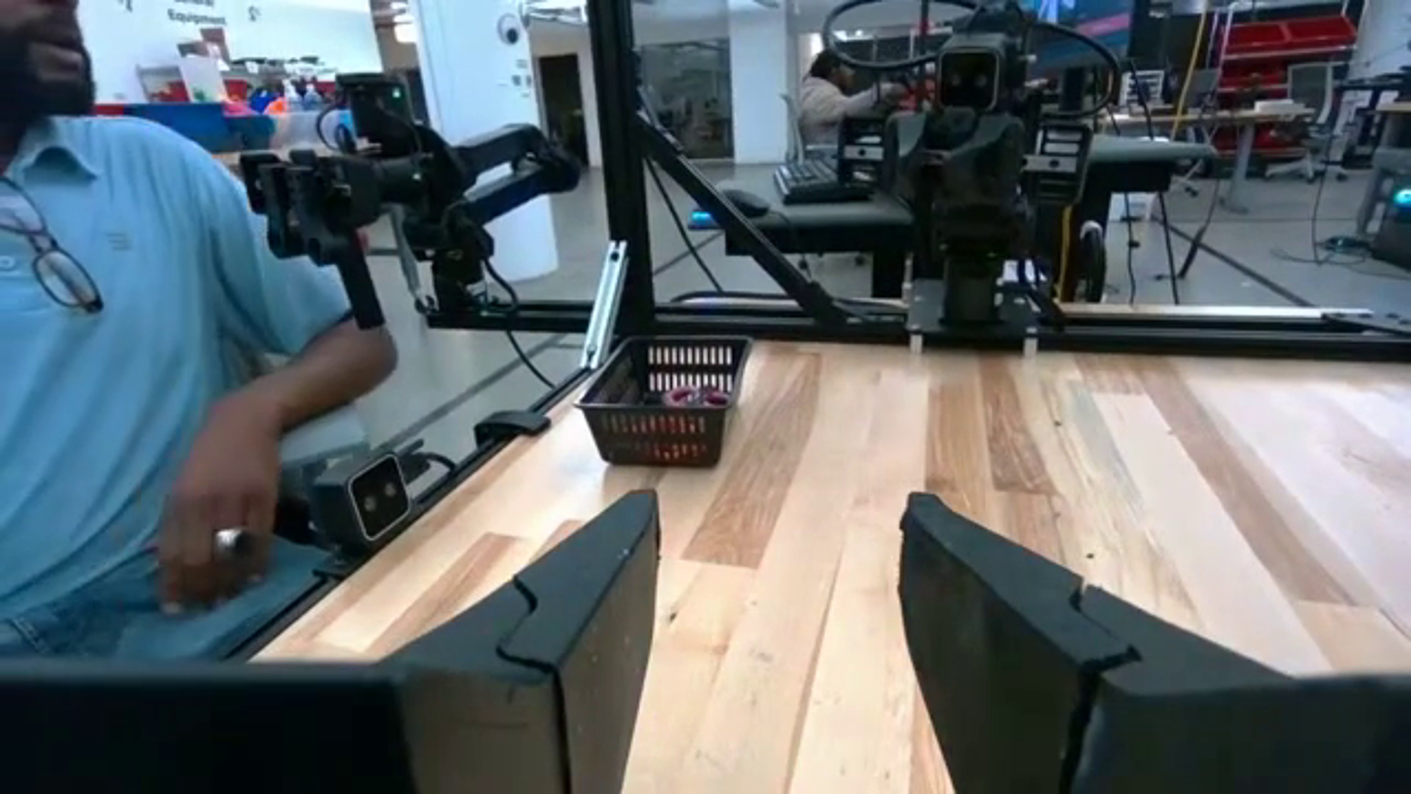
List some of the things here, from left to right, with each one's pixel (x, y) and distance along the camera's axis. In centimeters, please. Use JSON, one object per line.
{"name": "silver ring", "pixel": [230, 543], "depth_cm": 44.5}
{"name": "black plastic basket", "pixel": [629, 424], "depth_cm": 50.7}
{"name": "black computer mouse", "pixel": [752, 206], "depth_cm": 113.2}
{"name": "red tool cabinet", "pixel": [1255, 58], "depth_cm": 416.5}

